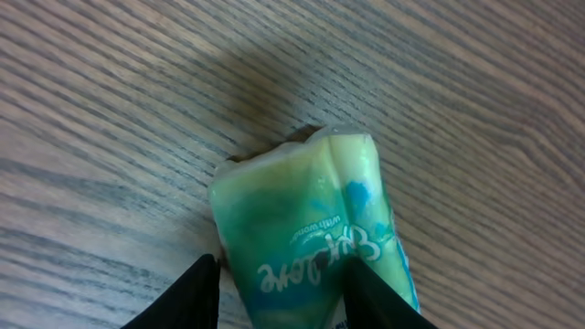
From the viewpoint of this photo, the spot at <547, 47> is 10.7 cm away.
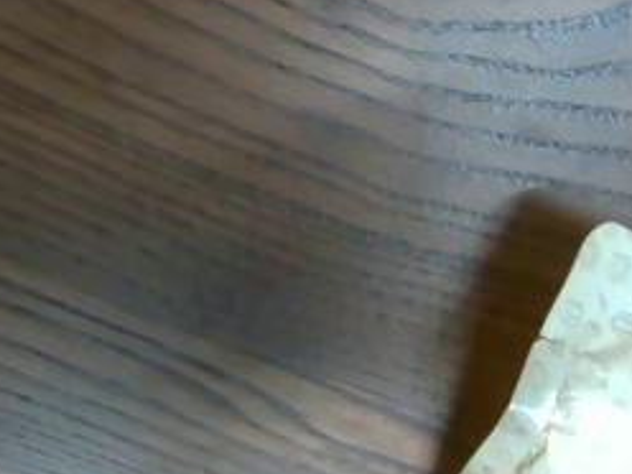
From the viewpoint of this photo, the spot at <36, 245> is 19.6 cm away.
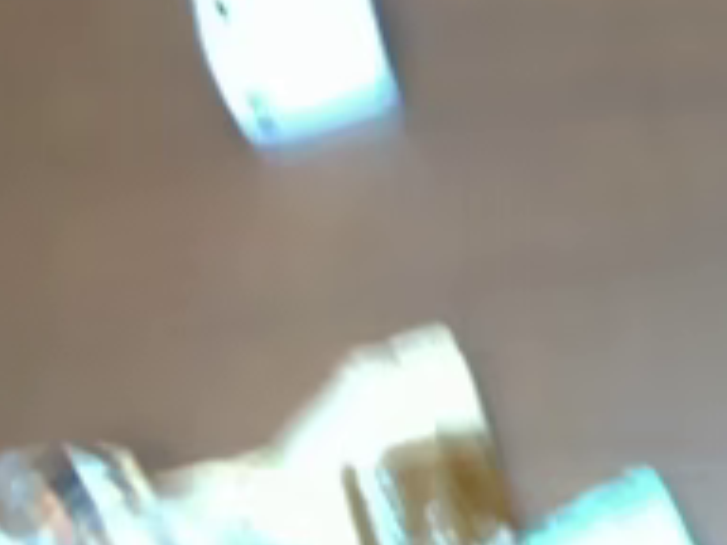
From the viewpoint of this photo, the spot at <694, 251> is 56.4 cm away.
